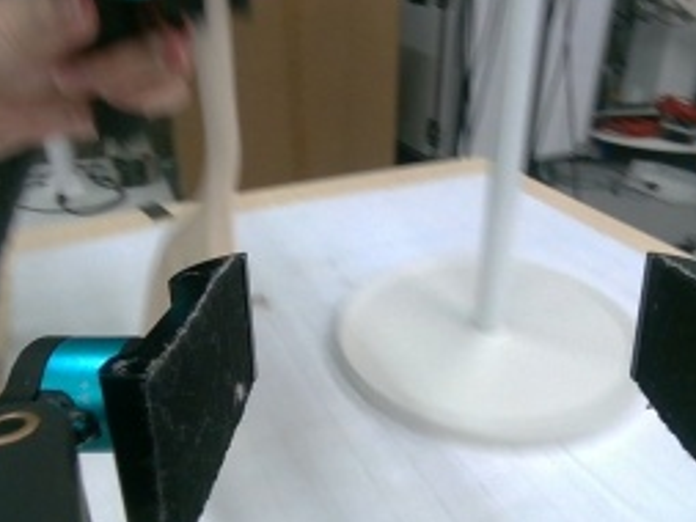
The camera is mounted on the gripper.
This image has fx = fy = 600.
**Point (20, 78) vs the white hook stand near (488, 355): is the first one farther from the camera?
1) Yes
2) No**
2

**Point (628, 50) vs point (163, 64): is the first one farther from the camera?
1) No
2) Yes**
2

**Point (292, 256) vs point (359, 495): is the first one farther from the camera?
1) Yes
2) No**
1

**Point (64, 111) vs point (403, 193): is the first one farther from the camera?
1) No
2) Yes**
1

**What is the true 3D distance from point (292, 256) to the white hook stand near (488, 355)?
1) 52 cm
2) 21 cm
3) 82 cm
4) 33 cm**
2

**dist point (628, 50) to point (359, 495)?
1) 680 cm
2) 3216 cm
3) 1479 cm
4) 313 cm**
4

